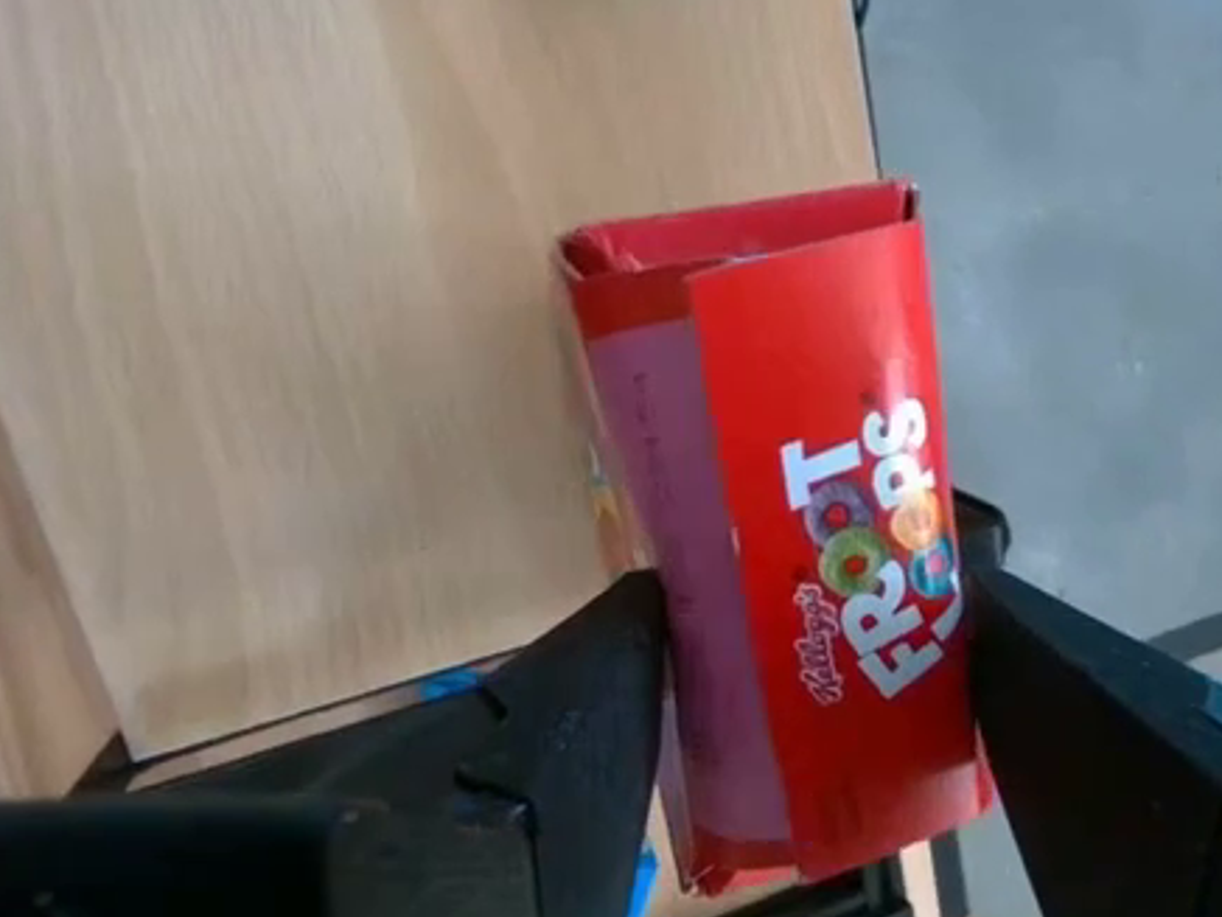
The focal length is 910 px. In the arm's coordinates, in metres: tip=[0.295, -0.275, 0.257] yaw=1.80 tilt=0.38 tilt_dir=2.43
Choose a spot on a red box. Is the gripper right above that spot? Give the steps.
Red box: pixel (808, 562)
Going straight down, the gripper lands at: (827, 603)
Gap right in the image: about -0.009 m
Gap up in the image: about 0.010 m
Image right, in the arm's axes = (cos(yaw), sin(yaw)) = (cos(1.80), sin(1.80)) = (-0.227, 0.974)
Image up, in the arm's axes = (-sin(yaw), cos(yaw)) = (-0.974, -0.227)
Move = gap right * image right + gap up * image up = -0.009 * (-0.227, 0.974) + 0.010 * (-0.974, -0.227) = (-0.008, -0.011) m
Target = tip + move = (0.295, -0.275) + (-0.008, -0.011) = (0.287, -0.286) m
Length of the move = sqrt((-0.008)^2 + (-0.011)^2) = 0.014 m
Lined up (within 0.02 m)? 0.014 < 0.02, so yes
